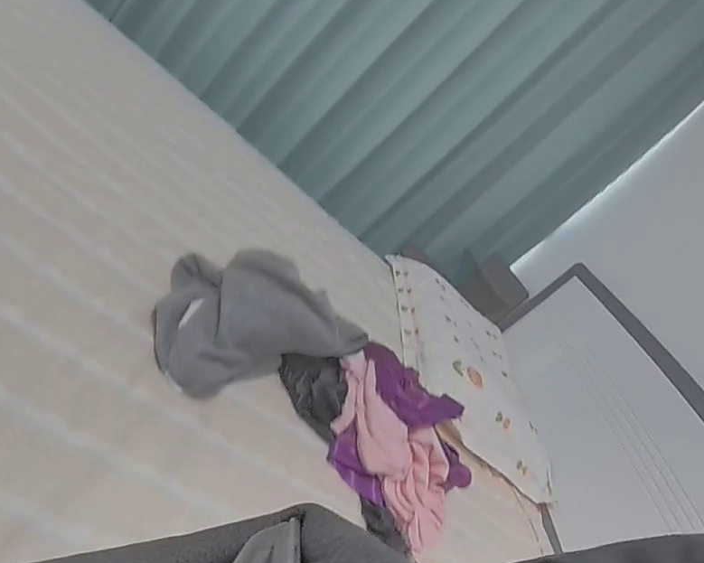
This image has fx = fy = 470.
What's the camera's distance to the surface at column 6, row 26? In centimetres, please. 65.5 centimetres
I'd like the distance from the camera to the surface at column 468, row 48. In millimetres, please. 1465 millimetres
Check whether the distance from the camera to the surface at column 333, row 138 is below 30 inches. Nope
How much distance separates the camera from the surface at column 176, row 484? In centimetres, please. 36.6 centimetres
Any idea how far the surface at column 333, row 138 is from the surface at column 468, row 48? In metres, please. 0.554 metres
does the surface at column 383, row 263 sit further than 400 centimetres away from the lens Nope
